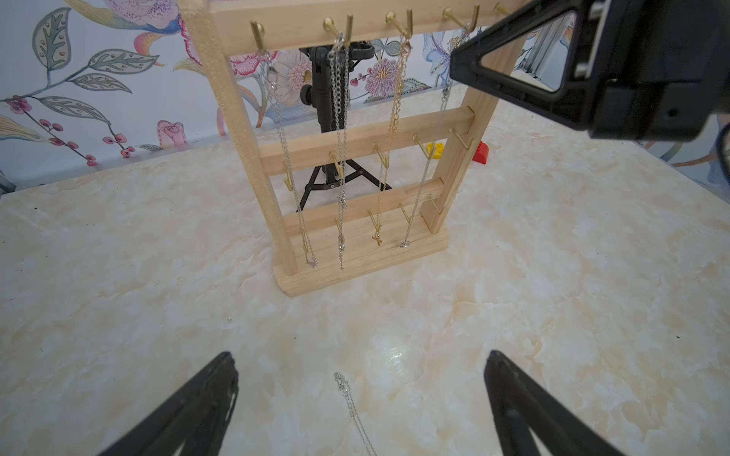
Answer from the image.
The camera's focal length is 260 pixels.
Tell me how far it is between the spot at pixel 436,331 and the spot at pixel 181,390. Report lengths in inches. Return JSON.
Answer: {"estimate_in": 11.1}
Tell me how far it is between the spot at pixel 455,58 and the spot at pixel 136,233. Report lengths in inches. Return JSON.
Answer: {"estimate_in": 17.9}
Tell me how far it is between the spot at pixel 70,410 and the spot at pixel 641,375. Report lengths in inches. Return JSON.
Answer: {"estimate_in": 23.9}
